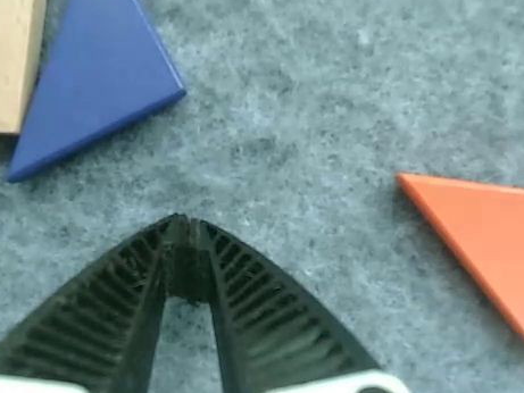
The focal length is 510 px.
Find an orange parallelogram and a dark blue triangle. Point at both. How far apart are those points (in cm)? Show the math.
Orange parallelogram: pixel (505, 248), depth: about 12.1 cm
Dark blue triangle: pixel (98, 65), depth: about 12.3 cm
Offset in the image plane: about 10.6 cm
Depth offset = 12.3 - 12.1 = 0.2 cm
Straight-line distance = sqrt(offset in the image plane^2 + depth offset^2) = sqrt(10.6^2 + 0.2^2) = 10.6 cm
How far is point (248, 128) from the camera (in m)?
0.13
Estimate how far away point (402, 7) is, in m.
0.14
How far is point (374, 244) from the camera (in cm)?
12.9
